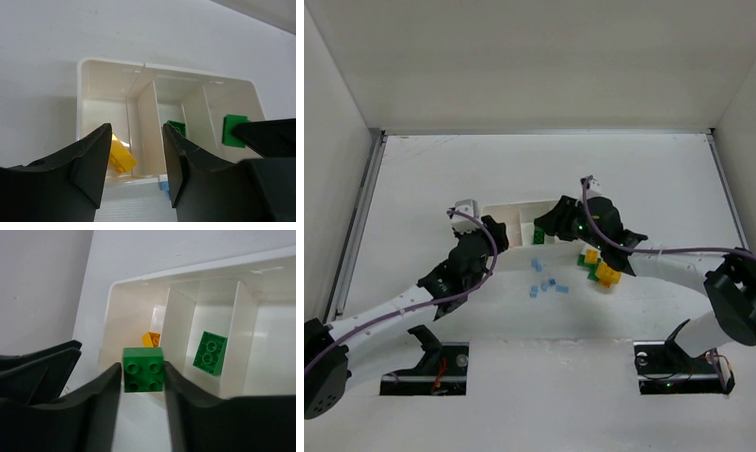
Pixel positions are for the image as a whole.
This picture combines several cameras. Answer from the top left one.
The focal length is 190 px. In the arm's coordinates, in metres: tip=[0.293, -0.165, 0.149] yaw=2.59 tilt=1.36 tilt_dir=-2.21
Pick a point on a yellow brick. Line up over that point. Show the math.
Yellow brick: pixel (119, 157)
Going straight down, the gripper lands at: (106, 160)
Offset right in the image ≈ 0.011 m
Offset up in the image ≈ -0.001 m
Image right, in the arm's axes = (cos(yaw), sin(yaw)) = (cos(2.59), sin(2.59)) = (-0.852, 0.524)
Image up, in the arm's axes = (-sin(yaw), cos(yaw)) = (-0.524, -0.852)
Move = offset right × image right + offset up × image up = 0.011 × (-0.852, 0.524) + (-0.001) × (-0.524, -0.852) = (-0.009, 0.007) m
New position = tip + move = (0.293, -0.165) + (-0.009, 0.007) = (0.284, -0.158) m
Length of the move = √((-0.009)² + 0.007²) = 0.011 m
Lined up already (within 0.02 m)? 0.011 < 0.02, so yes
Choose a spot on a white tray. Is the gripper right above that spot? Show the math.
White tray: pixel (80, 99)
Going straight down, the gripper lands at: (106, 160)
Offset right in the image ≈ -0.047 m
Offset up in the image ≈ 0.043 m
Image right, in the arm's axes = (cos(yaw), sin(yaw)) = (cos(2.59), sin(2.59)) = (-0.852, 0.524)
Image up, in the arm's axes = (-sin(yaw), cos(yaw)) = (-0.524, -0.852)
Move = offset right × image right + offset up × image up = -0.047 × (-0.852, 0.524) + 0.043 × (-0.524, -0.852) = (0.018, -0.061) m
New position = tip + move = (0.293, -0.165) + (0.018, -0.061) = (0.311, -0.226) m
Length of the move = √(0.018² + (-0.061)²) = 0.064 m
Lined up (within 0.02 m)? 0.064 ≥ 0.02, so no
